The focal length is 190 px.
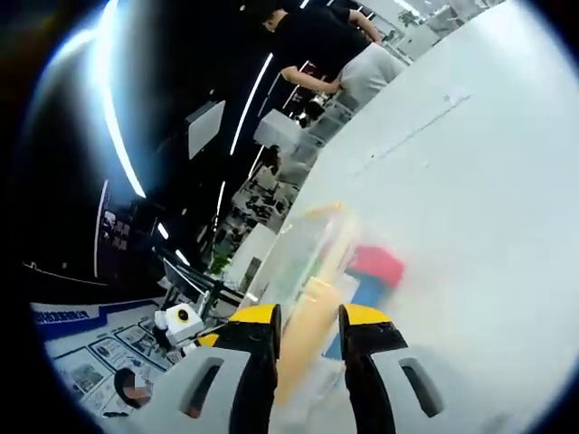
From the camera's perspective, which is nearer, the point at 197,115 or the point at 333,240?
the point at 333,240

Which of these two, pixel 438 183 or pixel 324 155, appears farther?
pixel 324 155

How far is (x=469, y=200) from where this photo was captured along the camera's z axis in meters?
0.13

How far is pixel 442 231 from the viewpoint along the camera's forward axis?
0.483ft

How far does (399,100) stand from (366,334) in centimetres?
56.1

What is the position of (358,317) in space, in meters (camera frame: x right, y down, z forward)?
(0.027, 0.052, 0.088)

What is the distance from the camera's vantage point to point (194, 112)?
253.7 cm

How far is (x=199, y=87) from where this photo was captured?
2.22m

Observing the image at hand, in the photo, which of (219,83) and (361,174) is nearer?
(361,174)

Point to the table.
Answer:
[479, 181]

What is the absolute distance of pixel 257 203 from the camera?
15.887ft

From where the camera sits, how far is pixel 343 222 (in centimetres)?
14.8

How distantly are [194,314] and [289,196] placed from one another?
12.405 feet

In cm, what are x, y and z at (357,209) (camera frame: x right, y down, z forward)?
(8.6, -1.7, 32.2)

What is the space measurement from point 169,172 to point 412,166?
4085 mm

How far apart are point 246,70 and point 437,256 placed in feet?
14.36

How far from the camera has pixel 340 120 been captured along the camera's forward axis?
227.9 cm

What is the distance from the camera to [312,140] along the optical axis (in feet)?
8.86
